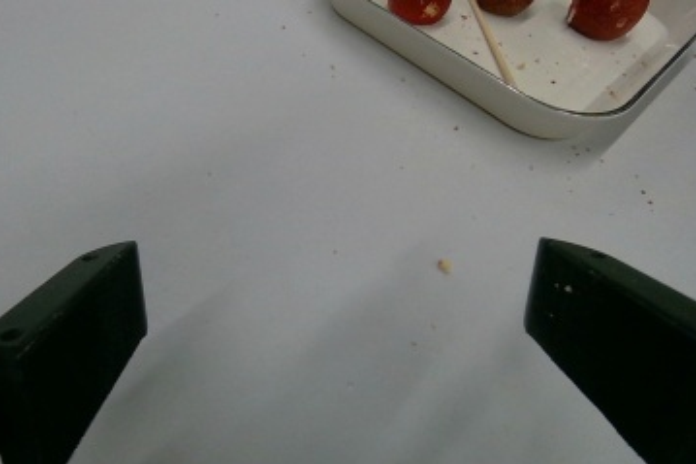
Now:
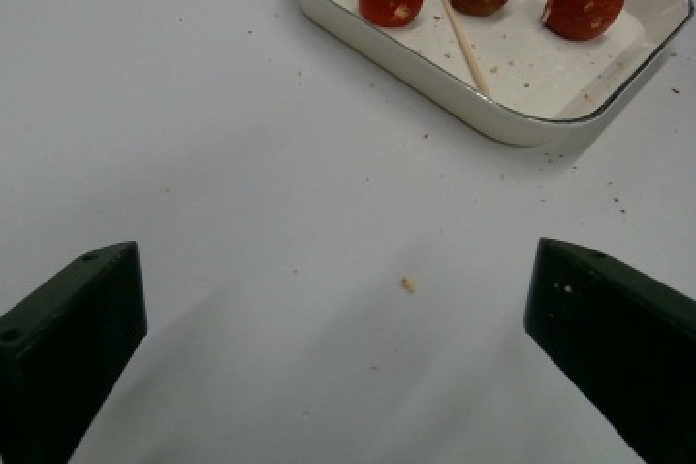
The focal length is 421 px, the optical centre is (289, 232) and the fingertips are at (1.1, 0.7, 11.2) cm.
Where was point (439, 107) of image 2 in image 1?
[467, 101]
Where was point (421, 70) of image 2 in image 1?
[450, 66]
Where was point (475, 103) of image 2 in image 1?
[505, 97]
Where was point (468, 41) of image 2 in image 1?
[495, 39]
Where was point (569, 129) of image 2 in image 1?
[596, 123]
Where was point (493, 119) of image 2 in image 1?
[522, 113]
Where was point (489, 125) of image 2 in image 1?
[518, 119]
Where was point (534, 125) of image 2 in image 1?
[562, 118]
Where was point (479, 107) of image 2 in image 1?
[509, 101]
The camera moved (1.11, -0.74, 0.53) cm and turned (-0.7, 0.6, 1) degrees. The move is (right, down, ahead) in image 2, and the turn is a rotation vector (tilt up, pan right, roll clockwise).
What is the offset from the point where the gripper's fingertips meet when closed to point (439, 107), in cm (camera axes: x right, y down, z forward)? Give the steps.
Match in image 1: (467, 101)
Lens distortion: small
Without the rotation = (467, 101) rotated by (0.7, -0.6, -1) degrees = (460, 93)
Parallax in x = 460 − 439 = 21 px
Pixels from centre = 460 − 289 = 171 px
Depth = (focal length × move right − pixels from centre × move ahead) ÷ parallax = (421 × 1.11 − 171 × 0.53) ÷ 21 = (467.31 − 90.63) ÷ 21 = 376.68 ÷ 21 = 17.9 cm
Right of the camera = (x − centre x) × depth ÷ focal length = (439 − 289) × 17.9 ÷ 421 = 6.4 cm
Down from the camera = (y − centre y) × depth ÷ focal length = (107 − 232) × 17.9 ÷ 421 = -5.3 cm
Offset = (right, down, depth) − fingertips = (6.4, -5.3, 17.9) − (1.1, 0.7, 11.2) = (5.3, -6.0, 6.7) cm
If I closed now, would that point be between the fingertips? no
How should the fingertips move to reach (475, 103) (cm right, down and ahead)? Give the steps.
Match in image 1: (505, 97)
Lens distortion: small
Without the rotation = (505, 97) rotated by (0.7, -0.6, -1) degrees = (498, 88)
Parallax in x = 498 − 475 = 23 px
Pixels from centre = 498 − 289 = 209 px
Depth = (focal length × move right − pixels from centre × move ahead) ÷ parallax = (421 × 1.11 − 209 × 0.53) ÷ 23 = (467.31 − 110.77) ÷ 23 = 356.54 ÷ 23 = 15.5 cm
Right of the camera = (x − centre x) × depth ÷ focal length = (475 − 289) × 15.5 ÷ 421 = 6.8 cm
Down from the camera = (y − centre y) × depth ÷ focal length = (103 − 232) × 15.5 ÷ 421 = -4.7 cm
Offset = (right, down, depth) − fingertips = (6.8, -4.7, 15.5) − (1.1, 0.7, 11.2) = (5.7, -5.4, 4.3) cm
If I closed now, would that point be between the fingertips? no
